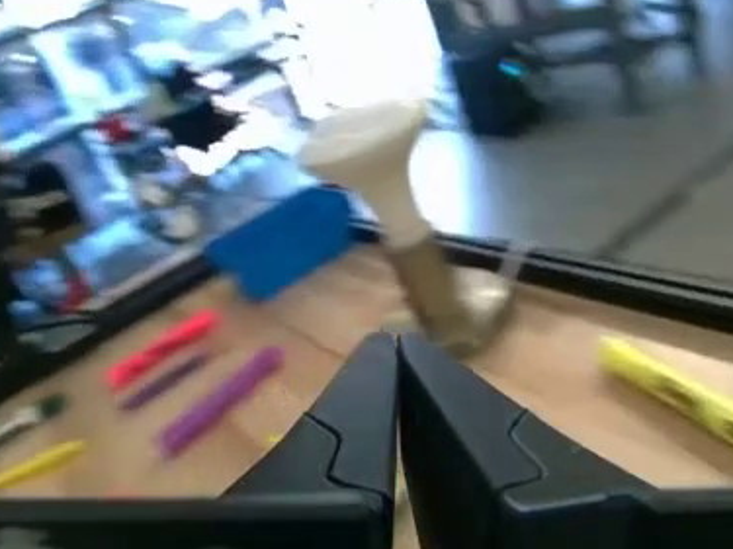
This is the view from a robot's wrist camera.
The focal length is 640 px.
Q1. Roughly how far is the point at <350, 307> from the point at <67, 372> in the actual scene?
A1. 1 foot

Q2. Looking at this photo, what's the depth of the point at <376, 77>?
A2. 14 feet

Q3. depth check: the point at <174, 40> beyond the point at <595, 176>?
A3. Yes

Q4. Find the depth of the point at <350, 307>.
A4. 2 feet

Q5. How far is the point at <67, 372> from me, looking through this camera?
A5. 2 feet

